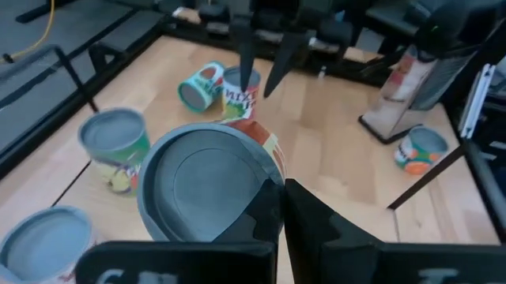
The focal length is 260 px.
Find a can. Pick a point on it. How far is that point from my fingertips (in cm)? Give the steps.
Where the fingertips would meet: at (279, 189), depth ≈ 11.0 cm
Can: at (238, 99), depth ≈ 42.7 cm
Ahead = object depth − fingertip depth = 42.7 − 11.0 = 31.7 cm
Right of the fingertips ≈ -3.9 cm
Down from the fingertips ≈ -9.5 cm
Straight-line distance = √(ahead² + right² + down²) = √(31.7² + (-3.9)² + (-9.5)²) = 33.3 cm
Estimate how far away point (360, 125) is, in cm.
51.8
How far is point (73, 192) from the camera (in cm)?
30.0
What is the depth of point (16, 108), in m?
1.47
